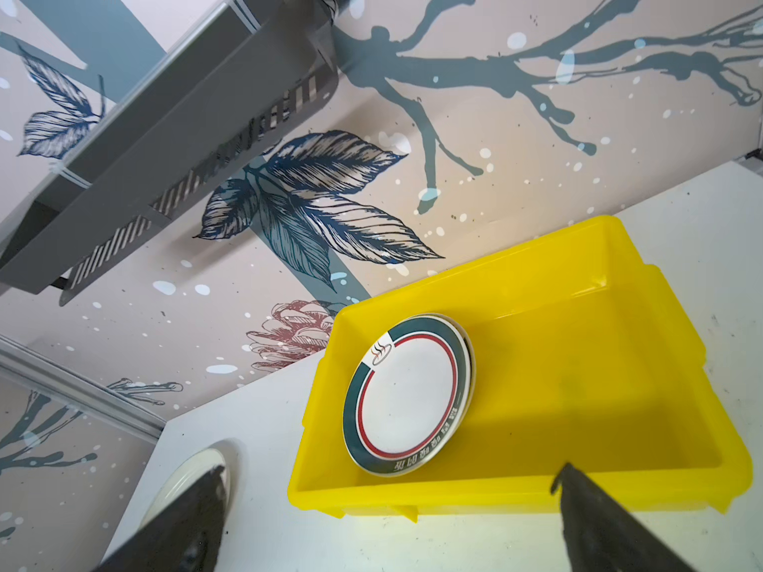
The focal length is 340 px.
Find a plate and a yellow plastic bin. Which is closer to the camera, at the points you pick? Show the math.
Plate: at (410, 387), depth ≈ 40.0 cm
Yellow plastic bin: at (592, 387), depth ≈ 34.0 cm
Compare the depths: 34.0 < 40.0
Closer to the camera: yellow plastic bin
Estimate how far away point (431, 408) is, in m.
0.363
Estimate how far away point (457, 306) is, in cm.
44.9
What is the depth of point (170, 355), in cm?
66.8
